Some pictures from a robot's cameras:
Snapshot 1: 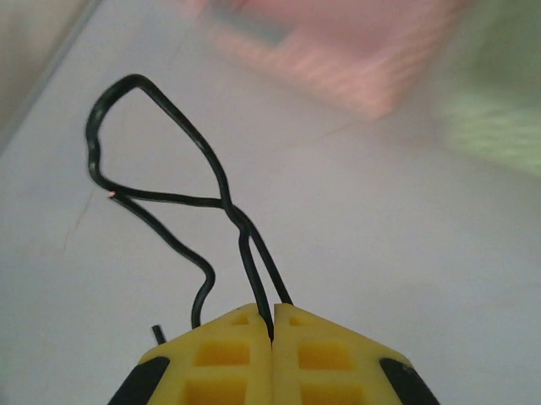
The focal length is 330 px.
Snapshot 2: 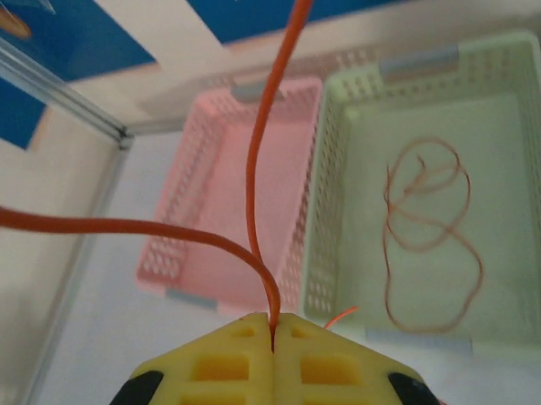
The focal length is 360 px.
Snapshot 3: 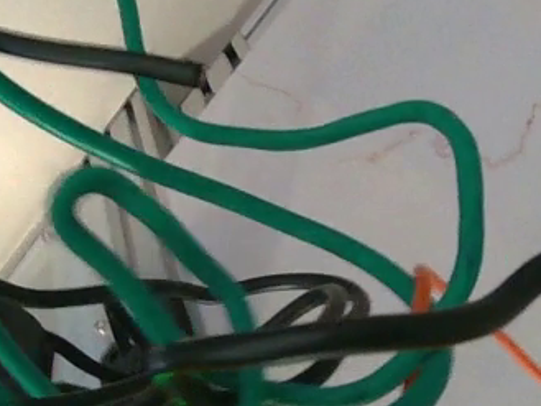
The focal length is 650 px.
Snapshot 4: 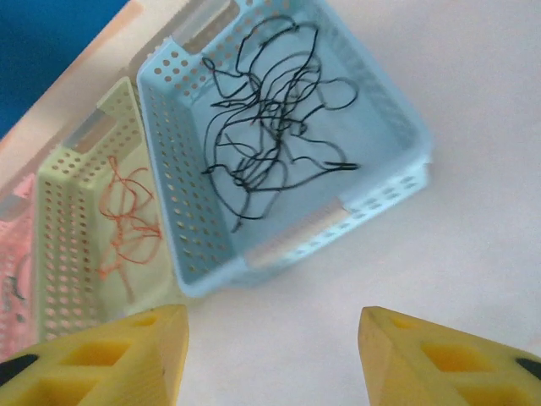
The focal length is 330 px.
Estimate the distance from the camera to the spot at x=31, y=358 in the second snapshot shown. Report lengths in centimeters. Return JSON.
{"result_cm": 66}

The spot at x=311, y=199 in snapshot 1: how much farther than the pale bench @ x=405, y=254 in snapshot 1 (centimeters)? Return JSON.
{"result_cm": 4}

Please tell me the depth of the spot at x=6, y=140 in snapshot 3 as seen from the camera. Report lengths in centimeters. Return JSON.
{"result_cm": 51}

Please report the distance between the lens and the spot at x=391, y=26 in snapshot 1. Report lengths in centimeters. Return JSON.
{"result_cm": 27}

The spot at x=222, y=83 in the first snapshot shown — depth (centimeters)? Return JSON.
{"result_cm": 33}

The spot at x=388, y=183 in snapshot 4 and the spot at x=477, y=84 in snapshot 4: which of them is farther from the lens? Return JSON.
{"result": "spot at x=477, y=84 in snapshot 4"}

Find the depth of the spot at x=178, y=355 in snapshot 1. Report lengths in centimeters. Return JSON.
{"result_cm": 6}

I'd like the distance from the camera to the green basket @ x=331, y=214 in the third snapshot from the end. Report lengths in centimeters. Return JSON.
{"result_cm": 41}

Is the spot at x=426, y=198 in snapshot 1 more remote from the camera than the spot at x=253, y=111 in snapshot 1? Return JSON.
{"result": false}

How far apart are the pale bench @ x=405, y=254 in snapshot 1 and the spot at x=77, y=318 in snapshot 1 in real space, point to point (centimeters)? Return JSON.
{"result_cm": 31}

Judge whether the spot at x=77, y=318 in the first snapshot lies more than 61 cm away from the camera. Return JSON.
{"result": false}

